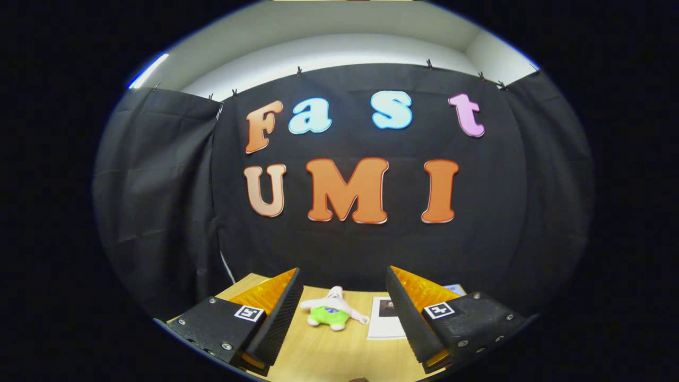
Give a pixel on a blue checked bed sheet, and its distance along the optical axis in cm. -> I don't see the blue checked bed sheet anywhere in the frame.
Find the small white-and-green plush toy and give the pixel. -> <331, 310>
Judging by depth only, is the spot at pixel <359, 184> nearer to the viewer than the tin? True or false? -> I can't spot any tin.
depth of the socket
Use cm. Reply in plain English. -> This photo doesn't show any socket.
